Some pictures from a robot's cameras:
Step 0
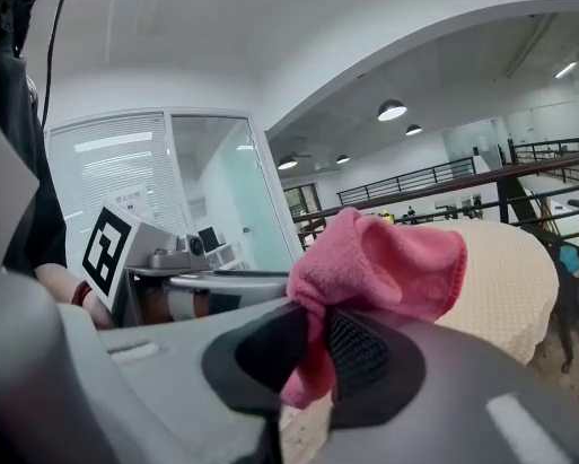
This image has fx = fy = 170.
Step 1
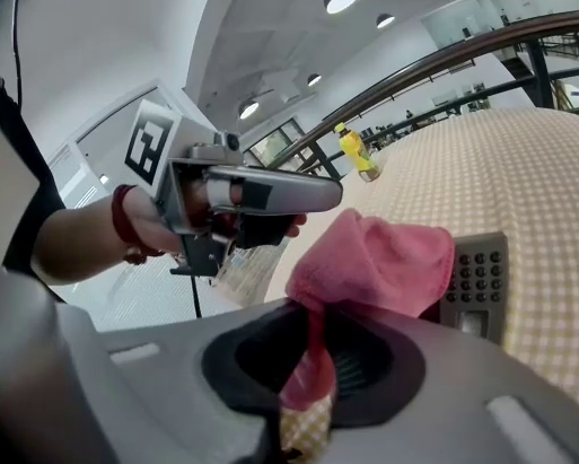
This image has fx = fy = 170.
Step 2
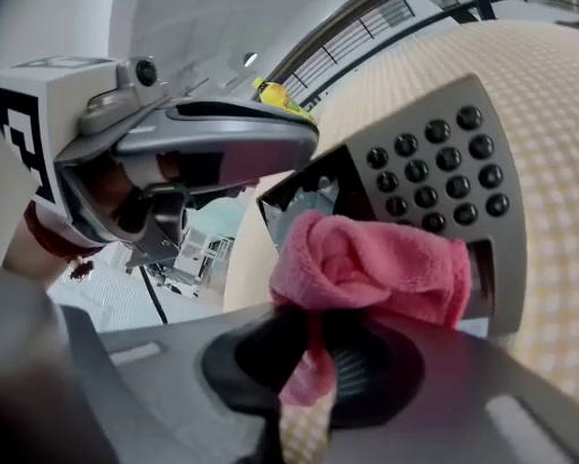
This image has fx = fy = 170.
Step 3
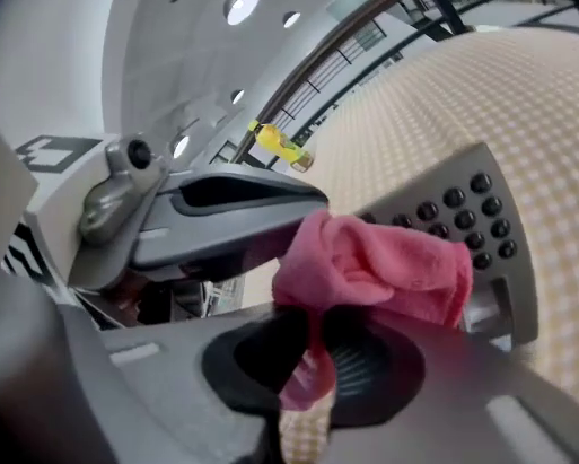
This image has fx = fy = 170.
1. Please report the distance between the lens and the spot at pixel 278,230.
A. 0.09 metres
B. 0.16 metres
A
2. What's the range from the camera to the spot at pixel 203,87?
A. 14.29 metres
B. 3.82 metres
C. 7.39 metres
B
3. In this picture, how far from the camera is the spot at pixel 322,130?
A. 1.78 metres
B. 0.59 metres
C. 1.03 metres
B
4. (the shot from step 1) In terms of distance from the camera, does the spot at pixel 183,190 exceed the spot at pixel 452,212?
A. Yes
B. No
B
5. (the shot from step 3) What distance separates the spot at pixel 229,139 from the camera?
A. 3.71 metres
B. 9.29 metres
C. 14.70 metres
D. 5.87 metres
D
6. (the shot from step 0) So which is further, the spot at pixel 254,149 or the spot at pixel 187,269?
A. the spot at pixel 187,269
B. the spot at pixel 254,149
B
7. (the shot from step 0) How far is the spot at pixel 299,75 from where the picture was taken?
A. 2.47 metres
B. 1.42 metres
B
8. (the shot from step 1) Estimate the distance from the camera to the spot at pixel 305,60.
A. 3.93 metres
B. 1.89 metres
A
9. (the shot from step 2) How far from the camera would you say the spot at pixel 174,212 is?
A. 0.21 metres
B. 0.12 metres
B
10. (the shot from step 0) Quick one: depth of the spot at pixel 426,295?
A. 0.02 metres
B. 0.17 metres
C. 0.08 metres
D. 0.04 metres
C
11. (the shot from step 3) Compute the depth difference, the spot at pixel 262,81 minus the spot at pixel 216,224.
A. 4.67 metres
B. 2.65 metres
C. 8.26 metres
A
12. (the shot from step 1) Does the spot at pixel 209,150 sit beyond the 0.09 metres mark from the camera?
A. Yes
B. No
A
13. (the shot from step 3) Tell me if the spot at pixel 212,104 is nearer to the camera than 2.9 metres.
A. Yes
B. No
B
